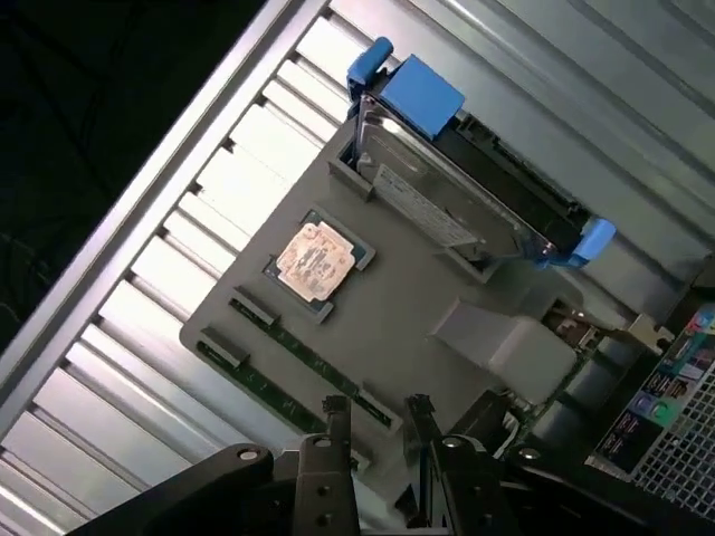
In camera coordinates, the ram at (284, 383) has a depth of 0.312 m.
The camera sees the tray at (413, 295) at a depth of 0.312 m.
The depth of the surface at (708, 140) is 0.325 m.
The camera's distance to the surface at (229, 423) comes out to 0.319 m.
